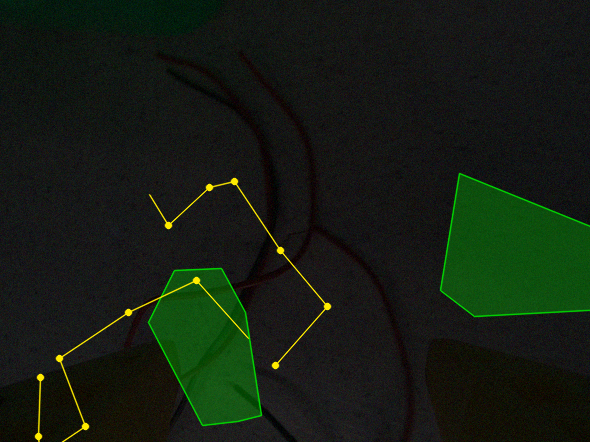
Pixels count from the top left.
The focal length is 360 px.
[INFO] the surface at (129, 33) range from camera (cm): 21.9
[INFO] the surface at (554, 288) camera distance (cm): 14.4
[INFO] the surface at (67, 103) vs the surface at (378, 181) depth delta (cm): 6.5
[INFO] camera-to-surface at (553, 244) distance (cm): 14.5
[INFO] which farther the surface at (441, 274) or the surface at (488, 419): surface at (441, 274)
